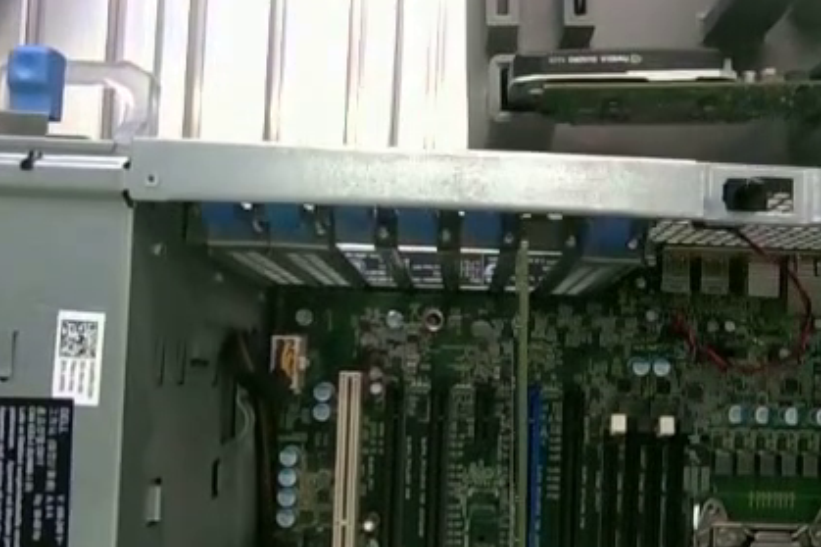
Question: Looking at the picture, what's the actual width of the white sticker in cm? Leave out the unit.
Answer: 1.3

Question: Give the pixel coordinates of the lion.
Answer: Not in view

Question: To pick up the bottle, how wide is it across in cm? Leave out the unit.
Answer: Not in frame

